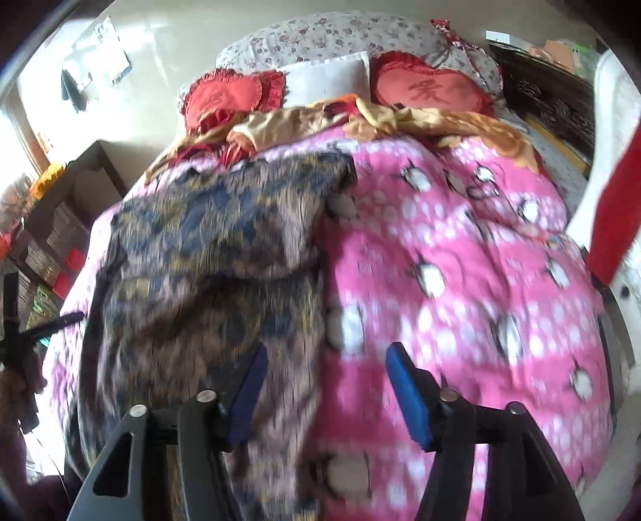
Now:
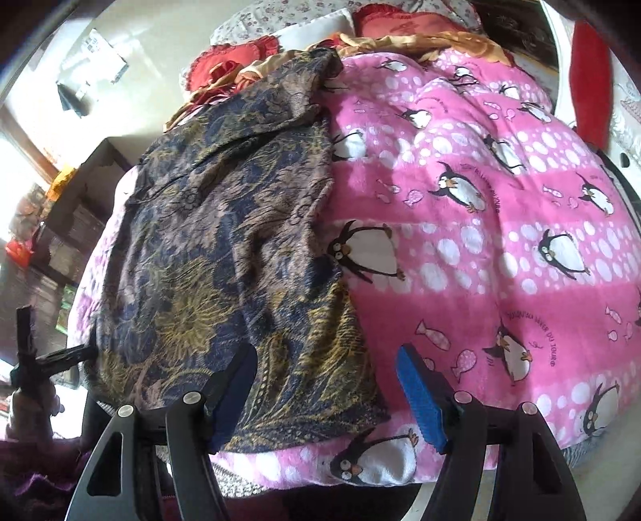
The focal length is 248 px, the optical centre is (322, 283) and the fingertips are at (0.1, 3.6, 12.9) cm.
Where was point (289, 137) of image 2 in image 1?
[277, 288]
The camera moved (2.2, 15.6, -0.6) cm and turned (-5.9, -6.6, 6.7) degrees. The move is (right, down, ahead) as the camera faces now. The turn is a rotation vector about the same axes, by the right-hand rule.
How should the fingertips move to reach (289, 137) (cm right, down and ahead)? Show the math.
In image 1: (277, 288)
Lens distortion: too large to triangulate
Depth: about 25.8 cm
Right of the camera: about -3.9 cm
Down from the camera: about -17.6 cm
Offset = (right, down, depth) - fingertips = (-3.9, -17.6, 25.8) - (0.1, 3.6, 12.9) = (-4.0, -21.2, 12.9) cm
Between the fingers? no
